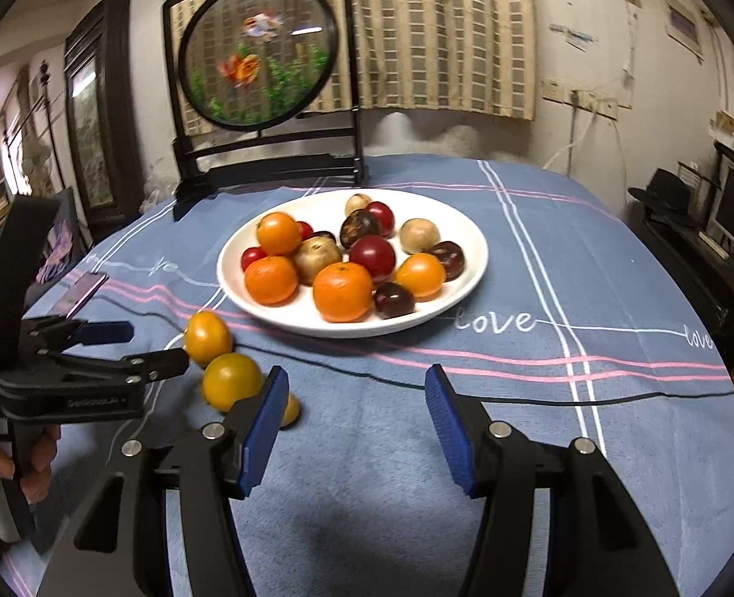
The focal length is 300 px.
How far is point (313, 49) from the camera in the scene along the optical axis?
34.2 cm

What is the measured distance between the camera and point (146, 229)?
42.8 cm

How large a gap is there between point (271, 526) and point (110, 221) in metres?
1.818

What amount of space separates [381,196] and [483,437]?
0.338 meters

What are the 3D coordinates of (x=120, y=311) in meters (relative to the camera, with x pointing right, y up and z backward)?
(-0.279, -0.016, -0.259)

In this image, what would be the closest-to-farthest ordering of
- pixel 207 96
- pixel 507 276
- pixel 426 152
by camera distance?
pixel 507 276, pixel 207 96, pixel 426 152

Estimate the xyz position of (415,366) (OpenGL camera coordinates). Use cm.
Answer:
(3.3, -4.5, -19.7)

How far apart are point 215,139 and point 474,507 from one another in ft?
4.789

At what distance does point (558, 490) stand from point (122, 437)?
250 mm

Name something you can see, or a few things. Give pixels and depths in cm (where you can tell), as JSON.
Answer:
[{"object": "black cable", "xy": [559, 403]}, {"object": "white plate", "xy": [466, 225], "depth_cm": 29.5}, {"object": "black stand", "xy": [260, 63], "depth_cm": 35.6}, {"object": "yellow-orange fruit", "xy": [208, 338], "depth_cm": 19.1}]

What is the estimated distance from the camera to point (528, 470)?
0.058m

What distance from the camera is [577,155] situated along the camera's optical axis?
830 mm

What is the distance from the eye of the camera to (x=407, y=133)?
0.974 metres

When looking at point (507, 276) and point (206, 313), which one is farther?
point (507, 276)

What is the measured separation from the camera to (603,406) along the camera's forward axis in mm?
145

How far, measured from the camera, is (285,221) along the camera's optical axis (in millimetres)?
238

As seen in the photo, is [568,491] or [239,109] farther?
[239,109]

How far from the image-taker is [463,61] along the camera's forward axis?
2.187ft
